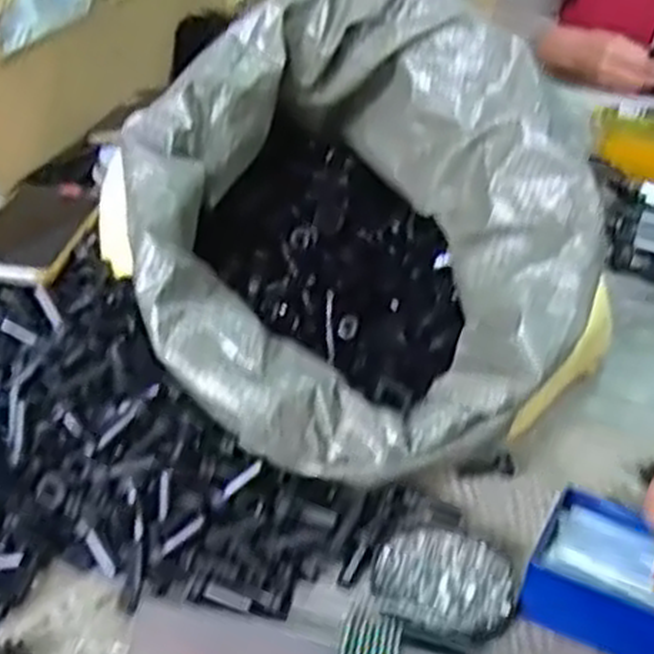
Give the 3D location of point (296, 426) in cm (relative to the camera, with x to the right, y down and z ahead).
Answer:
(-1.9, 6.0, 56.6)

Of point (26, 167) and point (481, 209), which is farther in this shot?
point (26, 167)

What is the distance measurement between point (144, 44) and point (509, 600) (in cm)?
80.0

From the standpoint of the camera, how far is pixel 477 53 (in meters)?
0.639

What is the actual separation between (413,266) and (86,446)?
30.7 centimetres

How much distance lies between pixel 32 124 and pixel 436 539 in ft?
1.902

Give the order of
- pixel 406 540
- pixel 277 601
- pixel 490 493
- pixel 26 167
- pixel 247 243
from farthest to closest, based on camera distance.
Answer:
pixel 26 167
pixel 247 243
pixel 490 493
pixel 406 540
pixel 277 601

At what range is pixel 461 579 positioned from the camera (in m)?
0.554

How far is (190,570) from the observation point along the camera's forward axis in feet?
1.751

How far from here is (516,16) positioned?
5.018 ft

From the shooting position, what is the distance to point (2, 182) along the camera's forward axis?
0.868m

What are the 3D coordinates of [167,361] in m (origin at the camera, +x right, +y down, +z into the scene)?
(-0.097, 0.021, 0.563)

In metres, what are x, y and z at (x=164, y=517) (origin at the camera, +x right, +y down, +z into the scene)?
(-0.096, 0.112, 0.544)

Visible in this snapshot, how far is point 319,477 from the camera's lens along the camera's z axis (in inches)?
23.14

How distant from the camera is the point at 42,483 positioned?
1.810 ft

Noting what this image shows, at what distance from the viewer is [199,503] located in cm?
55.9

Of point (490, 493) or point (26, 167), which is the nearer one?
point (490, 493)

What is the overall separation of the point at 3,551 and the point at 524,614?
0.301m

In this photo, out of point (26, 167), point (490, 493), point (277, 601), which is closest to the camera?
point (277, 601)

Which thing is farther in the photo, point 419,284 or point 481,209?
point 419,284

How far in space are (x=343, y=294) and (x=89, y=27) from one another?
1.452ft

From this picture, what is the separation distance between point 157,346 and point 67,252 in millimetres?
183

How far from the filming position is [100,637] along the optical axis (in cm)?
50.1
